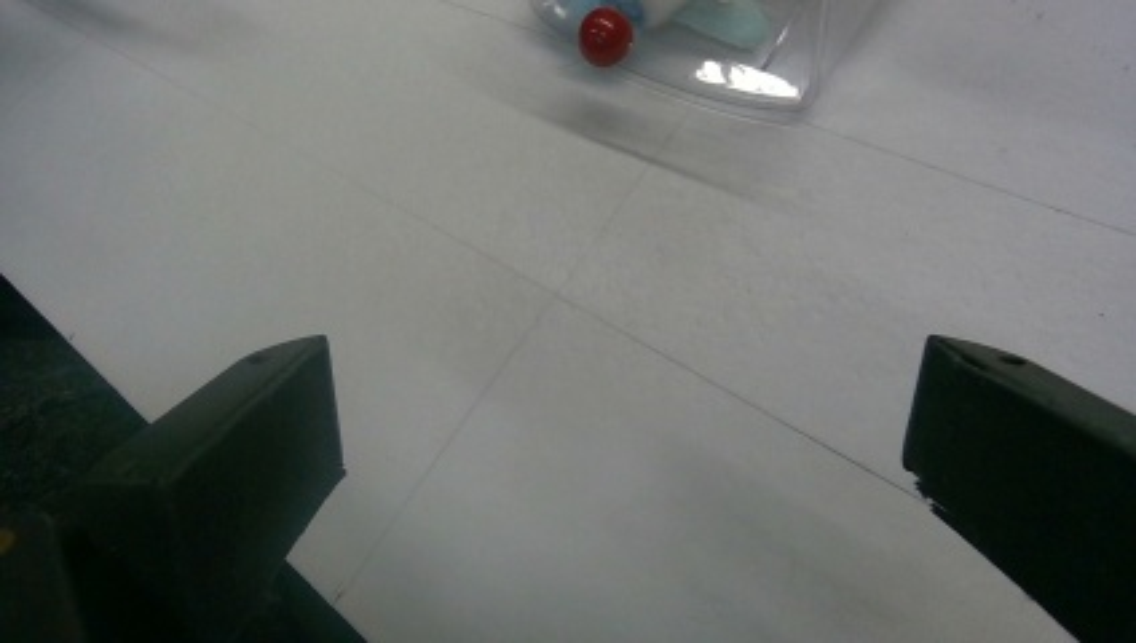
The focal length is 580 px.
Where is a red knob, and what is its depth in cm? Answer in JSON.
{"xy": [604, 28], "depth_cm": 17.6}
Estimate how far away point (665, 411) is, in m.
0.163
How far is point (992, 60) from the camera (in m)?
0.185
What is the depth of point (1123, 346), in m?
0.146
